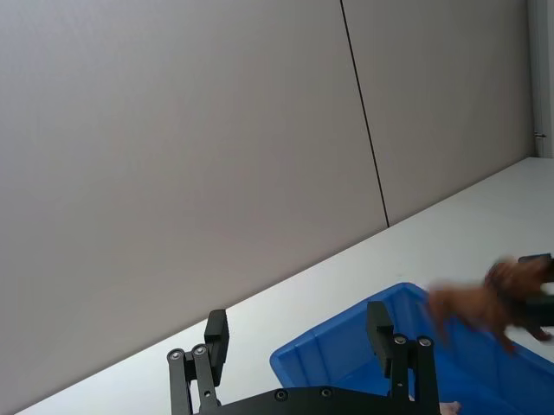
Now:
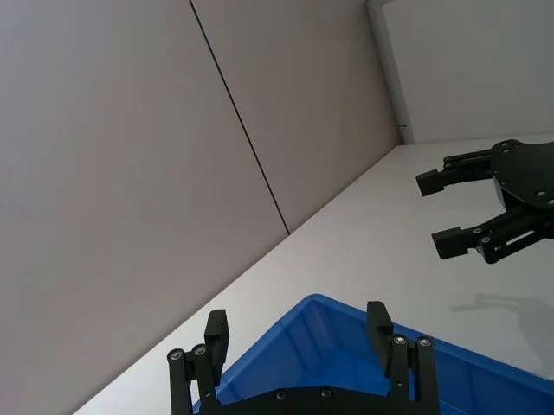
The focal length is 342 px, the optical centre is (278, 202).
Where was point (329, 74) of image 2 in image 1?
[465, 70]
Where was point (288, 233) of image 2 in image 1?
[388, 225]
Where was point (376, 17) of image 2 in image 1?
[538, 9]
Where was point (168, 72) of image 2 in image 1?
[305, 54]
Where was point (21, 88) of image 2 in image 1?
[189, 59]
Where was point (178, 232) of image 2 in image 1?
[287, 201]
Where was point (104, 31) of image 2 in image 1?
[258, 13]
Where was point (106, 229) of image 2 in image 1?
[229, 186]
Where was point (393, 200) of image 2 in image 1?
[511, 213]
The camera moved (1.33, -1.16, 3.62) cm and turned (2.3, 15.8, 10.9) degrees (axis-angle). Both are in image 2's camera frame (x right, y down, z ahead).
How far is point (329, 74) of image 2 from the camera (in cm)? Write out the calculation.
In image 1: (465, 70)
Lens distortion: small
Without the rotation = (465, 70) rotated by (-2.3, -15.8, -10.9) degrees = (332, 76)
Shift in x = 332 - 329 = 3 px, too small to triangulate
Depth by eye ≈ 70.2 cm
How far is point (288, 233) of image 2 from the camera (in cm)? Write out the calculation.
In image 1: (388, 225)
Lens distortion: small
Without the rotation = (388, 225) rotated by (-2.3, -15.8, -10.9) degrees = (294, 226)
Shift in y = 226 - 233 = -7 px, too small to triangulate
Depth by eye ≈ 67.4 cm
